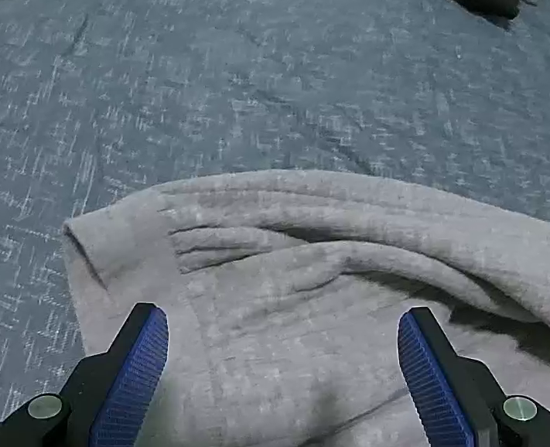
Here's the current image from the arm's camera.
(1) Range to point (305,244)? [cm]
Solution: 24.1 centimeters.
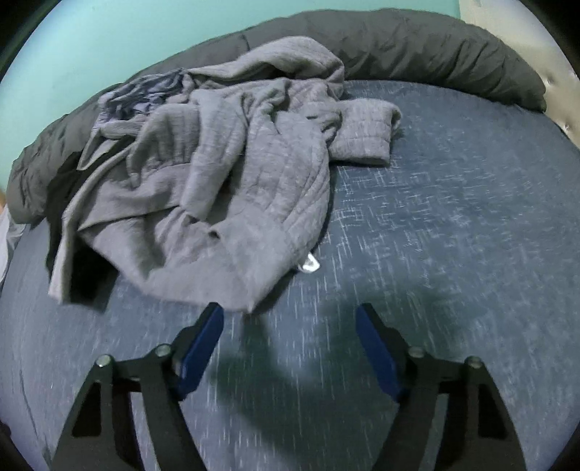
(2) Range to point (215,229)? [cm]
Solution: 14.9 centimeters.
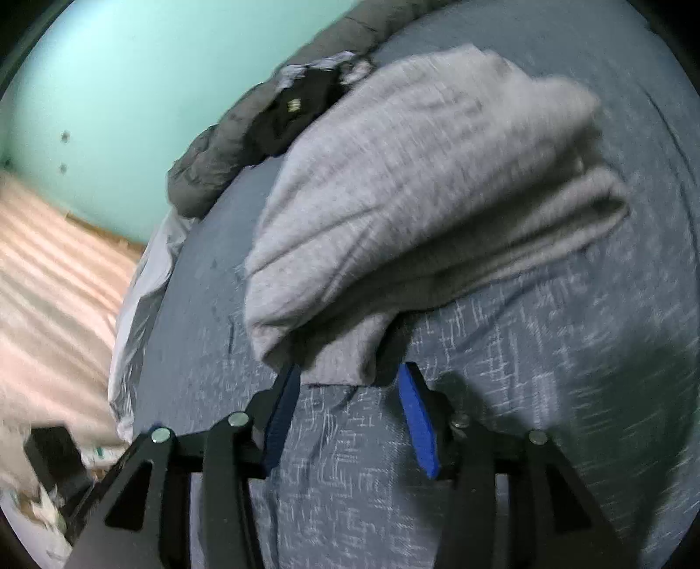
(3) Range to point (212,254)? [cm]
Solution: 56.1 centimeters.
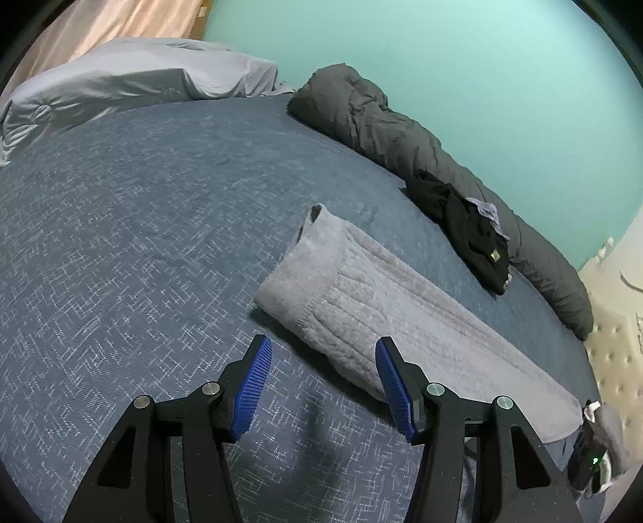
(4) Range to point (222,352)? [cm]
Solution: 17.0 centimeters.
